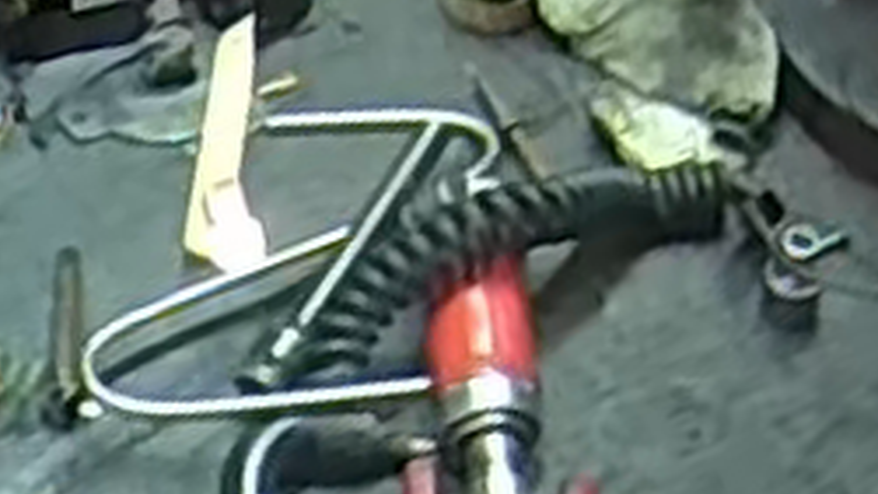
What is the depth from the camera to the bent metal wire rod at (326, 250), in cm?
74.7
